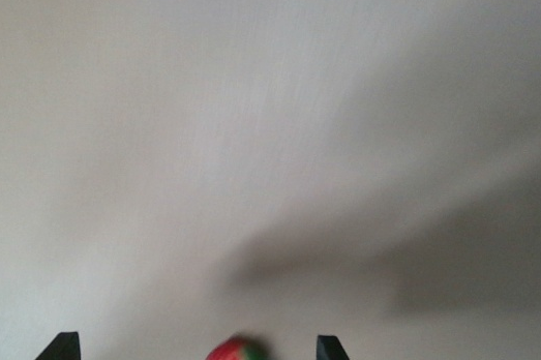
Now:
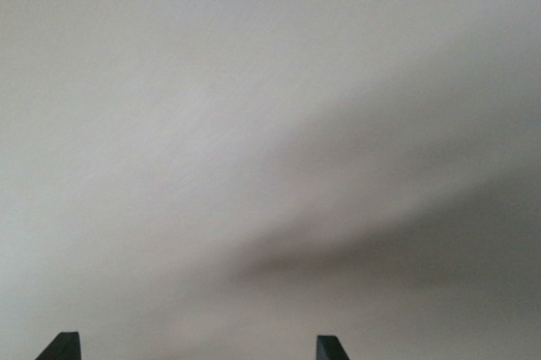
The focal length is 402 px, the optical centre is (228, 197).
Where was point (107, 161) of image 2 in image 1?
[182, 41]
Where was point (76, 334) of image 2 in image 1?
on the gripper
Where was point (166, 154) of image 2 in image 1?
[256, 2]
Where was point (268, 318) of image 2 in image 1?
[448, 205]
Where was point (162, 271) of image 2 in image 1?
[279, 171]
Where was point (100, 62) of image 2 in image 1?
out of view
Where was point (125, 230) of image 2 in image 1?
[221, 127]
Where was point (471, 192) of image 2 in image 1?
out of view
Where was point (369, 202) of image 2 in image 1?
out of view
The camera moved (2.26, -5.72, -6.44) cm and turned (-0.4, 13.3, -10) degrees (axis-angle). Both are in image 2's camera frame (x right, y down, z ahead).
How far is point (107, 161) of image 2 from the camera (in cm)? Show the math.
In image 1: (182, 41)
Lens distortion: small
Without the rotation = (182, 41) rotated by (0.4, -13.3, 10) degrees = (114, 16)
Disparity in y = 16 − 161 = -145 px
Pixels from centre = 16 − 197 = -181 px
Depth = (focal length × move down − pixels from centre × move ahead) ÷ disparity = (402 × (-5.72) − (-181) × (-6.44)) ÷ (-145) = (-2299.44 − 1165.64) ÷ (-145) = -3465.08 ÷ (-145) = 23.9 cm
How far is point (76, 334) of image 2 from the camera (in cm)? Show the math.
In image 1: it moves with the camera, so can't triangulate
Depth by eye ≈ 14.7 cm
